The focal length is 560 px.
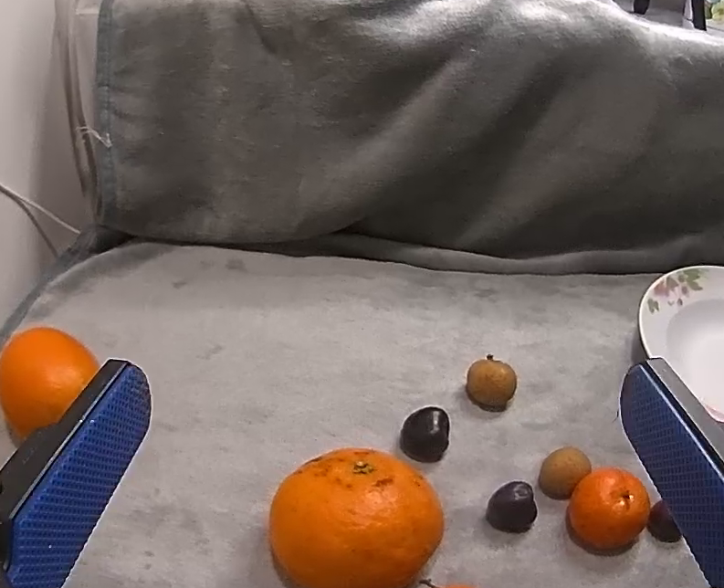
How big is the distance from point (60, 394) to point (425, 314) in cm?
23.7

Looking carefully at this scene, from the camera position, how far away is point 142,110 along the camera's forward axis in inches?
14.61

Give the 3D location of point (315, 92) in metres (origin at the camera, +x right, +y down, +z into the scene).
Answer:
(-0.032, -0.135, 0.362)

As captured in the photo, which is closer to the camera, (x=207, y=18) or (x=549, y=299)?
(x=207, y=18)

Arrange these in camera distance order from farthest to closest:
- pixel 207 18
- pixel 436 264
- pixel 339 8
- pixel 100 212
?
1. pixel 436 264
2. pixel 100 212
3. pixel 207 18
4. pixel 339 8

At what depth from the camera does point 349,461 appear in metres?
0.236

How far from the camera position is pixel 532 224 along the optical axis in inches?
16.41

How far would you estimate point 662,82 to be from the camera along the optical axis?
333 mm

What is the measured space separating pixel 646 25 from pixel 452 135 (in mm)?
172

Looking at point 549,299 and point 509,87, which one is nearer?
point 509,87

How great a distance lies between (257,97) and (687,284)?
0.342 meters

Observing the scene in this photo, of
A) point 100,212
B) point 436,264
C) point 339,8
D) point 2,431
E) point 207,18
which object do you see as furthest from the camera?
point 436,264

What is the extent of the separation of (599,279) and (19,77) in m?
0.467

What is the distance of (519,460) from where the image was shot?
0.289 m

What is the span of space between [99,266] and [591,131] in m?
0.379

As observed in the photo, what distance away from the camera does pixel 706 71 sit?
1.084 ft

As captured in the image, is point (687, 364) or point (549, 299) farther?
point (549, 299)

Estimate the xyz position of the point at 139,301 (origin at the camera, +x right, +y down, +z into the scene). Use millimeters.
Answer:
(-158, 9, 378)

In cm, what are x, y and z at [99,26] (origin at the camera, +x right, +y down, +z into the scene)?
(-19.6, -18.6, 34.4)

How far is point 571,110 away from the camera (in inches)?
14.29

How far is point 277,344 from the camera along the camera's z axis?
0.355 meters

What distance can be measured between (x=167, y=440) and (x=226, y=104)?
232 millimetres

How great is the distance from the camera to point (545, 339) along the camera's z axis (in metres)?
0.365
